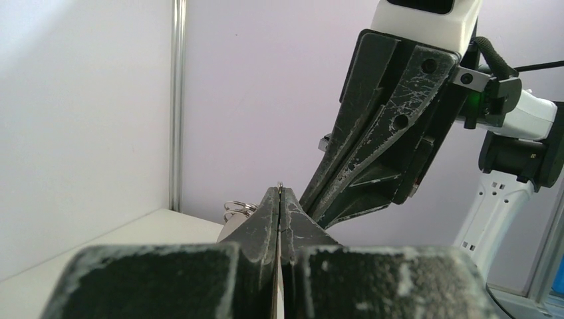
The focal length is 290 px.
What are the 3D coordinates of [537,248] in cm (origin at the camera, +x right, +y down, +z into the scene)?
(58.2, 19.9, 65.4)

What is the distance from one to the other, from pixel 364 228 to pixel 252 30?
0.633 metres

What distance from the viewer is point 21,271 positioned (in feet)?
1.892

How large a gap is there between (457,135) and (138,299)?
783 mm

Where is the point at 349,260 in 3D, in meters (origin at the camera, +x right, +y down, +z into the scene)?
(0.007, 0.011, 0.033)

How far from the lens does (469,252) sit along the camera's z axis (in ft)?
1.392

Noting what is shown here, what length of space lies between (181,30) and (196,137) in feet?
1.058

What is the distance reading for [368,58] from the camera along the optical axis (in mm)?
165

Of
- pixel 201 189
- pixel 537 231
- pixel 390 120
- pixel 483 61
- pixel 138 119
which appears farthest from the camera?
pixel 201 189

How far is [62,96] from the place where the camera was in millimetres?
592

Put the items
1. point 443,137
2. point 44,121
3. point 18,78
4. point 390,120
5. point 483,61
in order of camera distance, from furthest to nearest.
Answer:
point 44,121 → point 18,78 → point 483,61 → point 443,137 → point 390,120

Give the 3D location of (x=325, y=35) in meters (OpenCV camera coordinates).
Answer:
(0.106, -0.326, 0.738)

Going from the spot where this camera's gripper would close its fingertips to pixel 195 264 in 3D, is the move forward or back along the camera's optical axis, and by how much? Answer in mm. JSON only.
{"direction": "back", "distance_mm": 117}

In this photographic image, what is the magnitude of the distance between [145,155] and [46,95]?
0.303 metres

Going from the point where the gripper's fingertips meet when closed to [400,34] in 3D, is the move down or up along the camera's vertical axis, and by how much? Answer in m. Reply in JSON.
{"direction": "up", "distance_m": 0.090}

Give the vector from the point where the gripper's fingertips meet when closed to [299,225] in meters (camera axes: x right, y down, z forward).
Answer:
(0.007, 0.004, -0.055)

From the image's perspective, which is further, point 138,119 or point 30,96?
point 138,119

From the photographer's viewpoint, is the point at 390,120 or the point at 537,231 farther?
the point at 537,231

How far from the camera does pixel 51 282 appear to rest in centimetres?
55.5

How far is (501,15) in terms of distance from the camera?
62.0 centimetres

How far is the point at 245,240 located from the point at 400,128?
11.3cm

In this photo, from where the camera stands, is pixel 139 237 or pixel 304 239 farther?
pixel 139 237

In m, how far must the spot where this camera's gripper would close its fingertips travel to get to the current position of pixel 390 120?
0.073

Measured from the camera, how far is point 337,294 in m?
0.030

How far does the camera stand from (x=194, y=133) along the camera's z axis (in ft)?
3.007

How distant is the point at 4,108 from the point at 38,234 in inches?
10.35

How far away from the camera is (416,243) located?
0.755 metres
